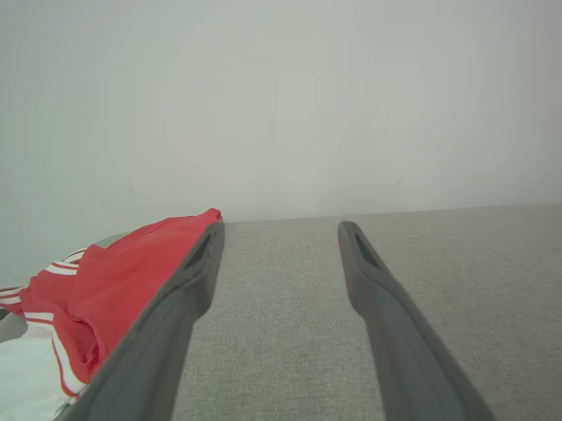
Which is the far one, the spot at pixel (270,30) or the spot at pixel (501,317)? The spot at pixel (270,30)
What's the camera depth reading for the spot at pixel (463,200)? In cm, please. Roughly 64.3 cm
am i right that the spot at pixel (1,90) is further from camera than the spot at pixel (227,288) Yes
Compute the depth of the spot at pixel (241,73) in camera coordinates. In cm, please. Roughly 54.9 cm
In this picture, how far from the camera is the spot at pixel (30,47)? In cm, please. Roughly 51.9 cm
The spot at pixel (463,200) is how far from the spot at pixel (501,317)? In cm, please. Roughly 47.3 cm
